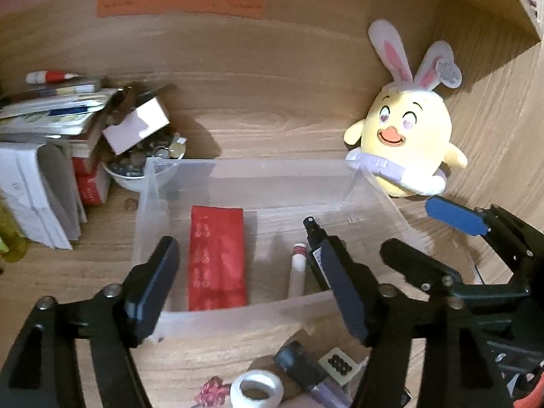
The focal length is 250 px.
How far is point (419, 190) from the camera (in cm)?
29.0
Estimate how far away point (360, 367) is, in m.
0.162
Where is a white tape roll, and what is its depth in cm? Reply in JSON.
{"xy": [256, 379], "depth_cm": 14.7}
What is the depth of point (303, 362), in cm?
15.8
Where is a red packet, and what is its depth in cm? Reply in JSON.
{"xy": [217, 285], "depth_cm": 21.8}
